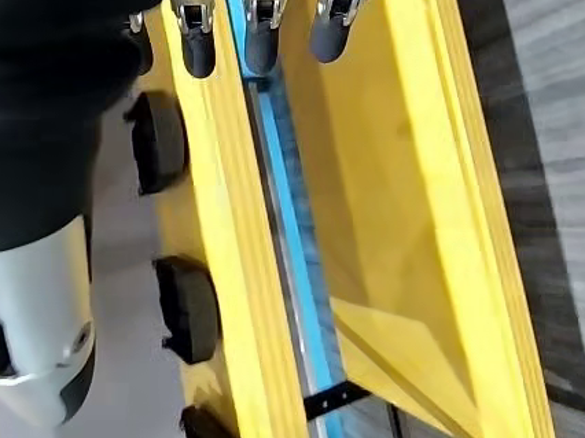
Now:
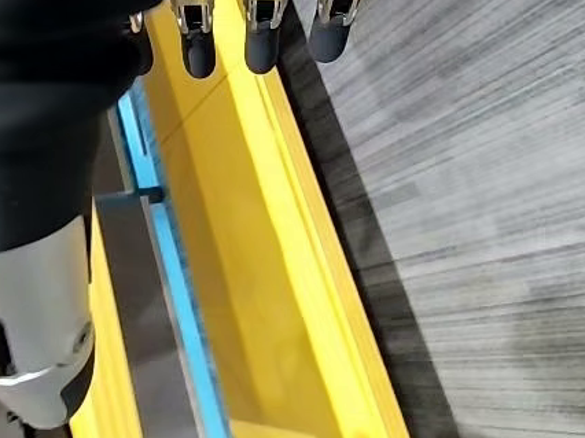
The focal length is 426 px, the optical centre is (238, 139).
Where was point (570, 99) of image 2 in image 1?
out of view
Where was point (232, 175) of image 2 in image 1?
[361, 56]
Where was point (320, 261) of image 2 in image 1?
[464, 153]
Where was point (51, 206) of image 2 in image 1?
on the gripper
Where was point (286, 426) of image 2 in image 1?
[391, 308]
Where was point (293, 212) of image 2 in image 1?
[436, 97]
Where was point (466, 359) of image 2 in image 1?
out of view
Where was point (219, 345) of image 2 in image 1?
[324, 228]
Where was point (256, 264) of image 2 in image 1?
[378, 153]
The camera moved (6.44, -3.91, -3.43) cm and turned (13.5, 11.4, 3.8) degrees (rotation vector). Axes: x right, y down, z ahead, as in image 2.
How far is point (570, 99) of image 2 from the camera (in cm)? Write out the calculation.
Same point in image 1: out of view, so can't triangulate
Depth ~ 52.3 cm
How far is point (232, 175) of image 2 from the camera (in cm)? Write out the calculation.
Same point in image 1: (361, 56)
Lens distortion: small
Corrected for the turn = (361, 56) rotated by (-13.5, -11.4, -3.8) degrees = (269, 154)
Disparity in x = 269 - 232 = 37 px
Pixels from centre = 269 - 238 = 31 px
Depth = (focal length * move right - pixels from centre * move ahead) / disparity = (426 * 6.44 - 31 * (-3.43)) / 37 = (2743.44 - (-106.33)) / 37 = 2849.77 / 37 = 77.0 cm
